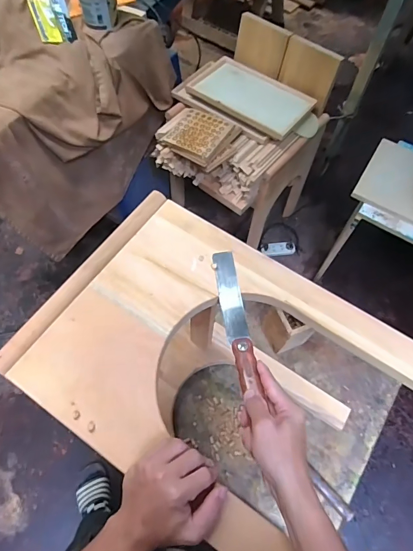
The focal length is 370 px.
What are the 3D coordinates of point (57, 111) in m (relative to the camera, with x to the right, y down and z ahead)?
(-0.451, -0.495, 1.122)

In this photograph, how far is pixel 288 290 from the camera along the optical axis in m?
0.59

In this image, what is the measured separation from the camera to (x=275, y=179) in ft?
4.40

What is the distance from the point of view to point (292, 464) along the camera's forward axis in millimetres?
397

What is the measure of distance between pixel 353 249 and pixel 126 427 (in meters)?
1.43

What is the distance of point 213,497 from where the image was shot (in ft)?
1.40

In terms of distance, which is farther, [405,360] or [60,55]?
[60,55]

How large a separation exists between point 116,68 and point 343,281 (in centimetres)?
126.0

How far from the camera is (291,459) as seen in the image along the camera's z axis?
1.307ft

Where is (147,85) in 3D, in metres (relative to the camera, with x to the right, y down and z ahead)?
(-0.212, -0.676, 1.327)

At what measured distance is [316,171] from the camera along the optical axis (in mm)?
2146

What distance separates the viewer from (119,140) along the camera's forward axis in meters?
1.38

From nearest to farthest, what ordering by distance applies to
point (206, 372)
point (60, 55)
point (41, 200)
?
1. point (206, 372)
2. point (60, 55)
3. point (41, 200)

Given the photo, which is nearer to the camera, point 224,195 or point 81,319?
point 81,319

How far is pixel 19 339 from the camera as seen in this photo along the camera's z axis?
534 mm

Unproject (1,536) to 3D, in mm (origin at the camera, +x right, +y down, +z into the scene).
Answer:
(-698, 886, 1264)

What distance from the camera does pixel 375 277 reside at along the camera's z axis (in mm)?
1650

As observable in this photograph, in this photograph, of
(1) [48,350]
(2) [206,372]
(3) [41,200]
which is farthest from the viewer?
(3) [41,200]

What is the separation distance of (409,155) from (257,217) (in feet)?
1.99

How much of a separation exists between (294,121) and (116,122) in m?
0.63

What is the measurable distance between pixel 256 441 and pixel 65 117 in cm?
110.3

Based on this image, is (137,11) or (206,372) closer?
(206,372)

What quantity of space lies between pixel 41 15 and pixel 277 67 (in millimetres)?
818
